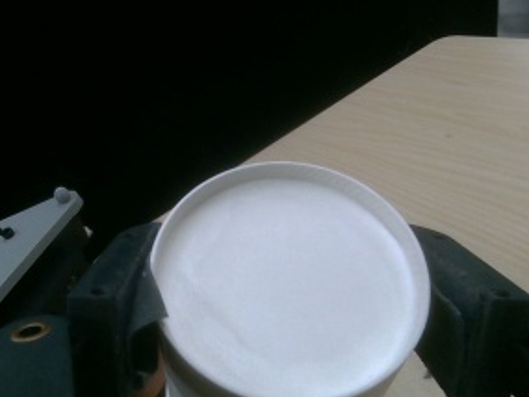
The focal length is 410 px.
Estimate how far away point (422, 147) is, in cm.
41.1
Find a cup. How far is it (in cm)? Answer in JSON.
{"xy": [284, 279], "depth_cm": 8.2}
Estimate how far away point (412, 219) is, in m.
0.343
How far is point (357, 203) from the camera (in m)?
0.092
